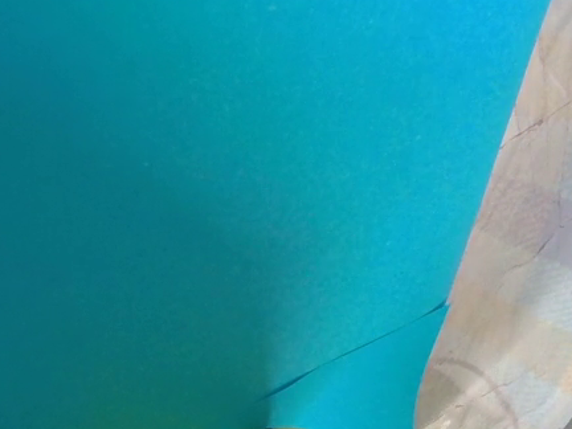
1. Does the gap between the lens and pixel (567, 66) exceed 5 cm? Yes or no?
yes
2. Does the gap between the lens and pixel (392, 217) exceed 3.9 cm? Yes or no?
yes
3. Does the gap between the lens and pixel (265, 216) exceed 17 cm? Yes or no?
no
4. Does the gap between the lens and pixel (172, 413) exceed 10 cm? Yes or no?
no
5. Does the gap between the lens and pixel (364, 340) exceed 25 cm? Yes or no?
no
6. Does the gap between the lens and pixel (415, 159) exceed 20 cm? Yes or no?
no
